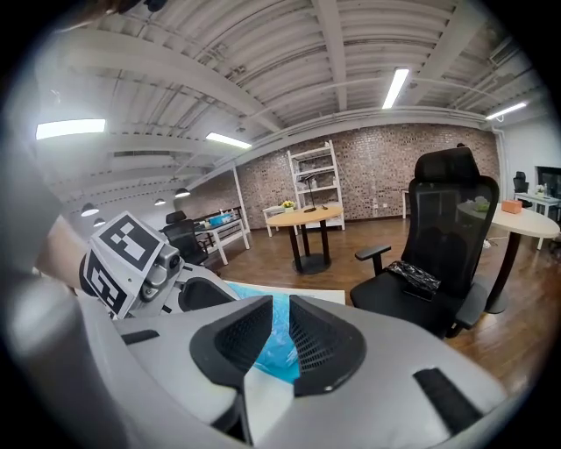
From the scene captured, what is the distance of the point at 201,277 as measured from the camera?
163 mm

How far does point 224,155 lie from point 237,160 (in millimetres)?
459

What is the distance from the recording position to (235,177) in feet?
13.622

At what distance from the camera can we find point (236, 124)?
257.7 centimetres

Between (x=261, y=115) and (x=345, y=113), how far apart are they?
179.4cm

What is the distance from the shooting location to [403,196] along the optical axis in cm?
254.3

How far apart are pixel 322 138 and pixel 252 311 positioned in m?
3.877

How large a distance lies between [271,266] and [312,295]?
1.800 m

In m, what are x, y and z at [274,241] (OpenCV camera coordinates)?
(-0.176, 0.336, 3.121)

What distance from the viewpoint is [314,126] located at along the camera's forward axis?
279.2 centimetres

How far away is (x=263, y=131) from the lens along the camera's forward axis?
326.7 cm

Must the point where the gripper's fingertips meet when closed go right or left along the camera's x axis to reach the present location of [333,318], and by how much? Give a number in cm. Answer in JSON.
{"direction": "right", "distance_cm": 3.9}

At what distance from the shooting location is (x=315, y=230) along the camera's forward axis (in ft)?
10.951

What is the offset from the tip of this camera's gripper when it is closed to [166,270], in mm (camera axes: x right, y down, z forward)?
(-129, -2, 15)

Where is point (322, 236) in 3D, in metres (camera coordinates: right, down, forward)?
(0.515, 0.115, 1.669)

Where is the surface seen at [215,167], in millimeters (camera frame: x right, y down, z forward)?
(-2536, -2257, 4458)

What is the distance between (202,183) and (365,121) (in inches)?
237.93

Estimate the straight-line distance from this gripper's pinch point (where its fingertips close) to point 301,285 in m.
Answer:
1.516

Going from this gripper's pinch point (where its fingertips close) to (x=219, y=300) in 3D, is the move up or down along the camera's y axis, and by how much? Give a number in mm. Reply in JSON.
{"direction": "down", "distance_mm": 55}

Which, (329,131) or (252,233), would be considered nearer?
(329,131)

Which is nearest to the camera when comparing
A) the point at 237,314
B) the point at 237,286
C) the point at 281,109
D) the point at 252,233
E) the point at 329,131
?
the point at 237,314

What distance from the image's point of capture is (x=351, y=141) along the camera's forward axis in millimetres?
2726

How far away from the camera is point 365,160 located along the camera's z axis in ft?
8.936

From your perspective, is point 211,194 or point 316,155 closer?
point 316,155

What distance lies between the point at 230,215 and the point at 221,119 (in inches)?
83.44

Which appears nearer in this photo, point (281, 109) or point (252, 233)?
point (281, 109)

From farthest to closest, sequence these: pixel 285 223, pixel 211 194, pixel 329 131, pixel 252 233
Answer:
pixel 211 194 → pixel 252 233 → pixel 329 131 → pixel 285 223
